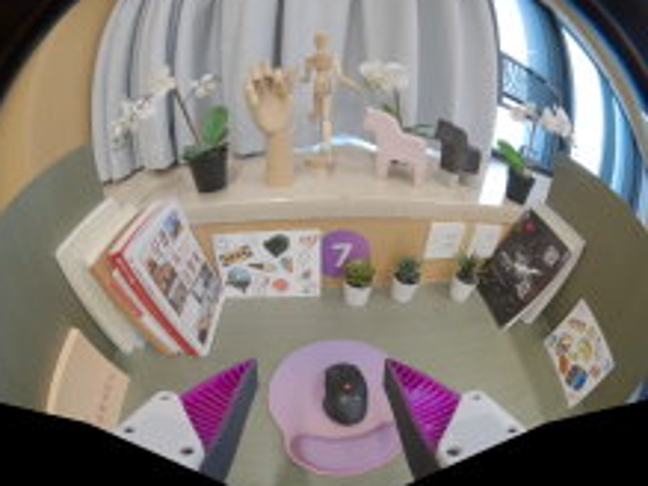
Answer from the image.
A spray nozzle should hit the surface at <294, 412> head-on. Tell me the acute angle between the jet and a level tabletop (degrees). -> 89
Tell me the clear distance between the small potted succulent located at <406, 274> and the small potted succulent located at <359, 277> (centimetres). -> 4.4
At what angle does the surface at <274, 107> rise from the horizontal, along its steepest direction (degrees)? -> 86
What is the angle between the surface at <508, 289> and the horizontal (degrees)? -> 63
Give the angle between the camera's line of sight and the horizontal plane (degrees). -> 34
